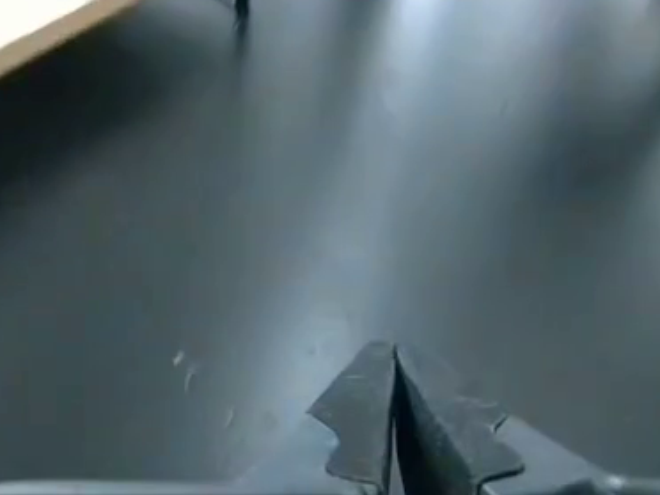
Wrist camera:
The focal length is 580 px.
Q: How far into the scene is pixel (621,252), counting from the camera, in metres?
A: 0.257 m from the camera.
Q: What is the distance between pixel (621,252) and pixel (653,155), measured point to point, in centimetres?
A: ~6.9 cm
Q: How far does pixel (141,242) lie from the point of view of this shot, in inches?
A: About 8.9 in.
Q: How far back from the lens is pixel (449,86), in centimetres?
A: The depth is 29.2 cm.
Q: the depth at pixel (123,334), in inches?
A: Approximately 8.1 in.
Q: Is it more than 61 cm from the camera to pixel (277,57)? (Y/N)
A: N
